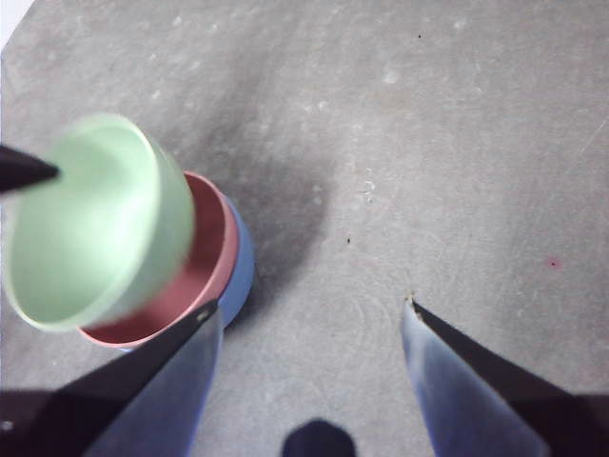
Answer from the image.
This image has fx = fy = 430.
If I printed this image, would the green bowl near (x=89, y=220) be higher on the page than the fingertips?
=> Yes
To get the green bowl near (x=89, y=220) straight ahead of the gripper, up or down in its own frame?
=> Down
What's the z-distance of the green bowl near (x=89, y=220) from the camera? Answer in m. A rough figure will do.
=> 0.33 m
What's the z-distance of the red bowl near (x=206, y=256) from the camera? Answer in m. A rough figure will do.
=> 0.32 m
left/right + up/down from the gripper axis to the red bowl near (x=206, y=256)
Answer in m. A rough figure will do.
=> Left: 0.08 m, down: 0.06 m
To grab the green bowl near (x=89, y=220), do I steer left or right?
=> Left
